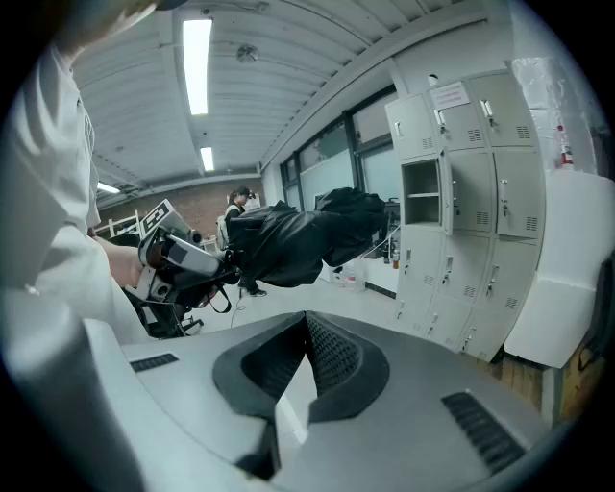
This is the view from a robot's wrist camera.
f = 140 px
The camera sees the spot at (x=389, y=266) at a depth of 5 ft.
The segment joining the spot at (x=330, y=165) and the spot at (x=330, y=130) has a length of 2 ft.
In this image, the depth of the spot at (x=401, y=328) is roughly 3 ft.
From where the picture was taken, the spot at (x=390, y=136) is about 4 ft away.
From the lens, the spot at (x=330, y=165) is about 8 ft away.
